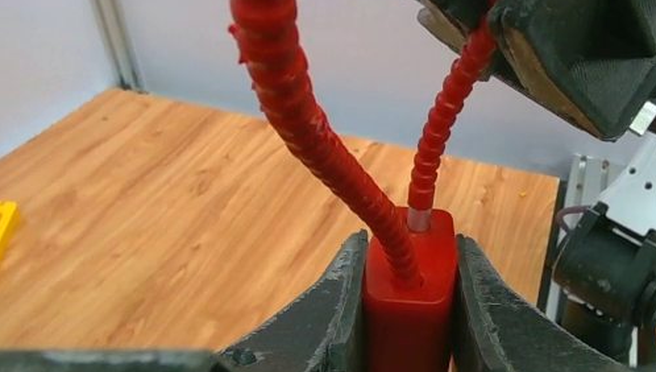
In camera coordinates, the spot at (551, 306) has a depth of 552 mm.
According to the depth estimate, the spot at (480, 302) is 96 mm from the camera.
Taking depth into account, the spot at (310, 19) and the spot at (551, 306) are 499 mm apart.
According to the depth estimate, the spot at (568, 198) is 681 mm from the camera.
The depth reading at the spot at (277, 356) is 77 mm.
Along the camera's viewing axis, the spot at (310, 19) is 801 mm out.
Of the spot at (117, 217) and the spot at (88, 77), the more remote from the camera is the spot at (88, 77).
